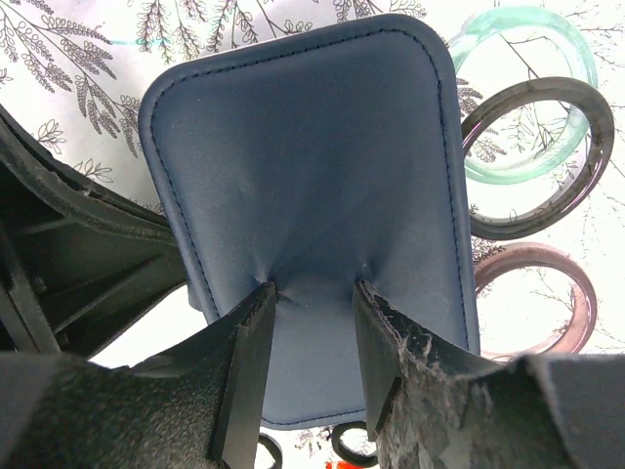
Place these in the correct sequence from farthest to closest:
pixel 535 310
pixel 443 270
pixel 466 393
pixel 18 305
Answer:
pixel 535 310
pixel 443 270
pixel 18 305
pixel 466 393

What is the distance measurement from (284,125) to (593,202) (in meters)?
0.163

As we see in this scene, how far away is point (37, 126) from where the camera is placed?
174mm

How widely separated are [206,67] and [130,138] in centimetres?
7.9

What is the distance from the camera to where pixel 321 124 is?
0.124m

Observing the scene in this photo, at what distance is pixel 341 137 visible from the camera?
0.125 meters

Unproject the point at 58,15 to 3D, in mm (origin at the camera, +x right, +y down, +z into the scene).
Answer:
(-108, -93, 158)

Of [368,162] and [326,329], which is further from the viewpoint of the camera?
[326,329]

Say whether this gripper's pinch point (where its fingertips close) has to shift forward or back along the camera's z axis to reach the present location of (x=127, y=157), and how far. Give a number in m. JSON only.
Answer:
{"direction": "forward", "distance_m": 0.030}

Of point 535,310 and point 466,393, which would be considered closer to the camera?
point 466,393

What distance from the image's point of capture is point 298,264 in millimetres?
143

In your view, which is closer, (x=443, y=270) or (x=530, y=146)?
(x=443, y=270)

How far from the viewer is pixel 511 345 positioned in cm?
21.9

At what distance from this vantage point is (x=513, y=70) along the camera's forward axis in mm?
166

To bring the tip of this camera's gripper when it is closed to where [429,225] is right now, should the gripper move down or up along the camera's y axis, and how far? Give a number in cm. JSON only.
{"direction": "up", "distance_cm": 2.3}

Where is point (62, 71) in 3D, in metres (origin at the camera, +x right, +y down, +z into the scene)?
(-0.111, -0.073, 0.166)

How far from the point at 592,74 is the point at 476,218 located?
7.9cm

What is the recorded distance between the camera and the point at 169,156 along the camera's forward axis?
0.128 m

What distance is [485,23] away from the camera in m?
0.160

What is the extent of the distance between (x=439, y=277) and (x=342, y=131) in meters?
0.065

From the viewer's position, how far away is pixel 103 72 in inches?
6.54

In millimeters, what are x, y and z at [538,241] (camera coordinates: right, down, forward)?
(115, 2, 196)

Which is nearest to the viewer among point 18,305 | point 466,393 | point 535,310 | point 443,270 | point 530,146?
point 466,393

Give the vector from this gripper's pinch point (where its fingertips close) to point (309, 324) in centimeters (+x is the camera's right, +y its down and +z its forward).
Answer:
(-0.2, 1.6, 0.3)

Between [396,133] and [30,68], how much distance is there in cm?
16.2

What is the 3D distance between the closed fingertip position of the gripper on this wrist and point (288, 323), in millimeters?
18

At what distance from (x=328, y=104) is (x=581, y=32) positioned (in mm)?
125
